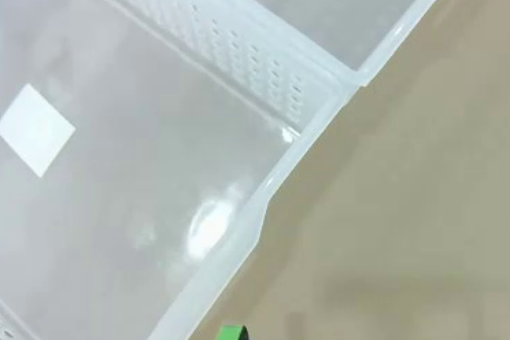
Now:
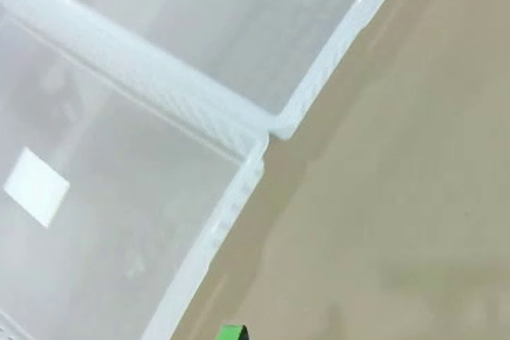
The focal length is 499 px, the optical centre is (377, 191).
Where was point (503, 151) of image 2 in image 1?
out of view
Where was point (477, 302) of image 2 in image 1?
out of view
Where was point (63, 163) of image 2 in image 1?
[70, 106]
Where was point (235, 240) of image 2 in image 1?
[268, 216]
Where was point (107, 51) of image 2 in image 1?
out of view
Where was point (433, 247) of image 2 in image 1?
[489, 245]
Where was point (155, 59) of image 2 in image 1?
out of view
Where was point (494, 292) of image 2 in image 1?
out of view
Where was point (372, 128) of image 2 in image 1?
[434, 108]
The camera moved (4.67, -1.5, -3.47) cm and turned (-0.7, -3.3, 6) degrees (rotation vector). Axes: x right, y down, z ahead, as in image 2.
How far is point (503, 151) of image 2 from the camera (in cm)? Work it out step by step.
Same point in image 1: out of view, so can't triangulate
Estimated depth ≈ 31.8 cm
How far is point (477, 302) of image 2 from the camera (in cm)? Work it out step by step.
Same point in image 1: out of view, so can't triangulate
Estimated depth ≈ 30.4 cm
